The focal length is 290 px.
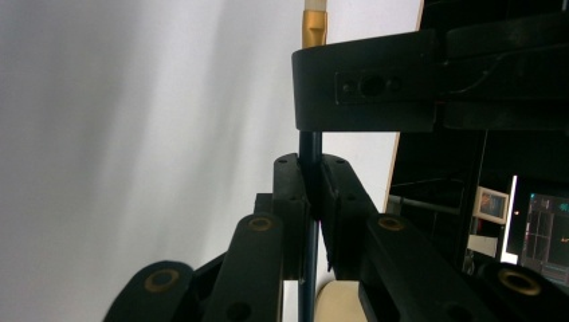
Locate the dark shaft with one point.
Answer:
[313, 223]

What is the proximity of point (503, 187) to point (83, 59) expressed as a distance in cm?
156.7

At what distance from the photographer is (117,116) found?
11.6 cm

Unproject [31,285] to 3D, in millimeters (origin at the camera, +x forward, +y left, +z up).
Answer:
(100, 87, -43)

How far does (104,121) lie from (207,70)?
5.6 cm

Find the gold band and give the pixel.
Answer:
(312,27)

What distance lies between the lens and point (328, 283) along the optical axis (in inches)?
11.36

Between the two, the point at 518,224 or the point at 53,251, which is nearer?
the point at 53,251

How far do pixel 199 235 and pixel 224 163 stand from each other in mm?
42

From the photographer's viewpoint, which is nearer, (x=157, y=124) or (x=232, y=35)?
(x=157, y=124)

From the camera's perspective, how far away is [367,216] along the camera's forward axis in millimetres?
73

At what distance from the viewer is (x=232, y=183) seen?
174 mm

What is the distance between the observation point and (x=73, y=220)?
0.353 feet

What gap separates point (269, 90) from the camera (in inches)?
7.46

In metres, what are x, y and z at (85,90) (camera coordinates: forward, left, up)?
(0.105, 0.072, 0.025)

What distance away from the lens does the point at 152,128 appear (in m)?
0.128

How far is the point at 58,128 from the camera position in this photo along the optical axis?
10.0 cm

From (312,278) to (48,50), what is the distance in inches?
4.56
